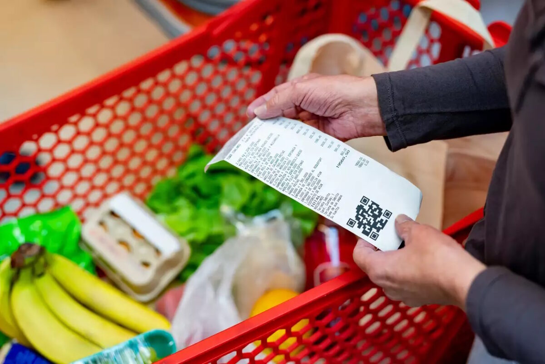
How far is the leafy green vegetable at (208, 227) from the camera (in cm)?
86.5
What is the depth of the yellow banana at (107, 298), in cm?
65.7
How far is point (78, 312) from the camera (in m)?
0.64
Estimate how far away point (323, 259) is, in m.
0.83
